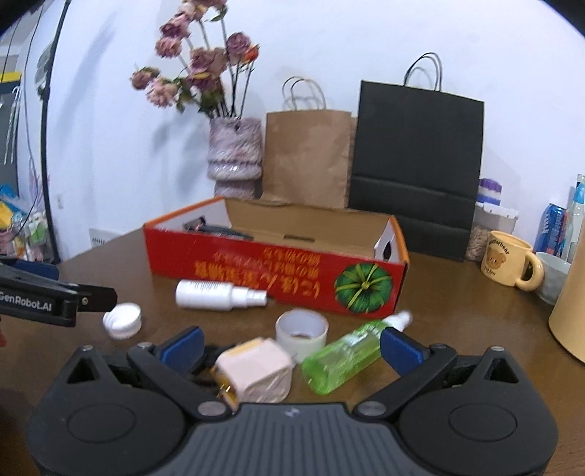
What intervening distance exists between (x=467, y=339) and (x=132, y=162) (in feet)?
3.50

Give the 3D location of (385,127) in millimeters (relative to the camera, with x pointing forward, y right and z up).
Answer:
(443, 172, 256)

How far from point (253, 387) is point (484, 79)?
0.72 meters

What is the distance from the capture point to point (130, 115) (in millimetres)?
746

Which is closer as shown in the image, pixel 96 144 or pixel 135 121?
pixel 135 121

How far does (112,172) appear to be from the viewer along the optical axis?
0.87 meters

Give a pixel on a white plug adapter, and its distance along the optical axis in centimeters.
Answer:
[255,370], 15.7 centimeters

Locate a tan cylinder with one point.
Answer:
(570, 307)

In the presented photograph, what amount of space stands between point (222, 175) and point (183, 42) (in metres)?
0.52

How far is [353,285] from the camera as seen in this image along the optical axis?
0.27m

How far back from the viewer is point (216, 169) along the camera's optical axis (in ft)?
1.87

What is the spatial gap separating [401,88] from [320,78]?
0.717 feet

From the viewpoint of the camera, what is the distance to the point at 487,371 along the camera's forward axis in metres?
0.07

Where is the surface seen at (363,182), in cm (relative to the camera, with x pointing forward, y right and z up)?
(49.3, 13.4, 15.6)

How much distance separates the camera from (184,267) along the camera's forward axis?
325 mm

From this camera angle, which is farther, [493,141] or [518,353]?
[493,141]

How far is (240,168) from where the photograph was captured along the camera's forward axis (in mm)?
570

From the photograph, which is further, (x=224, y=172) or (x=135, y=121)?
(x=135, y=121)

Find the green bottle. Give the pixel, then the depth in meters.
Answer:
[347,355], 0.190 meters

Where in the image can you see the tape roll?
(301, 331)

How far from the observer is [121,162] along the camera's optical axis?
2.737 feet
